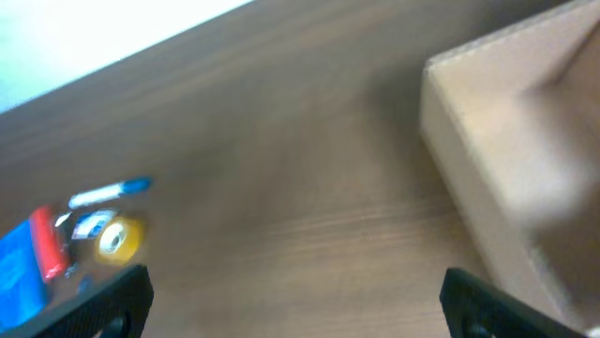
Do you need to move left to be aligned with the yellow tape roll at pixel x=119, y=238? Return a boolean.
true
How far should the hand move laterally to line up with the box at pixel x=511, y=93? Reply in plain English.
To line the gripper up with the box at pixel x=511, y=93, it needs to move 20.2 centimetres to the right.
How far should you strafe to line up with the blue pen at pixel x=132, y=187? Reply in plain English.
Measured left/right from the fingertips, the blue pen at pixel x=132, y=187 sits 23.0 centimetres to the left.
Compute the distance along the gripper's forward axis from the finger tips to the yellow tape roll at pixel x=119, y=238. Reply in plain English.
The approach-axis offset between the TCP and the yellow tape roll at pixel x=119, y=238 is 23.9 centimetres.
How far must the jaws travel forward to reach the level of the box at pixel x=511, y=93? Reply in plain English.
To be level with the box at pixel x=511, y=93, the gripper must still advance 22.0 centimetres.
Looking through the gripper camera, what's the vertical distance between the gripper's aim line and the box at pixel x=511, y=93? Reply in plain English.
Relative to where the jaws point in the wrist view, the box at pixel x=511, y=93 is 1.7 centimetres up.
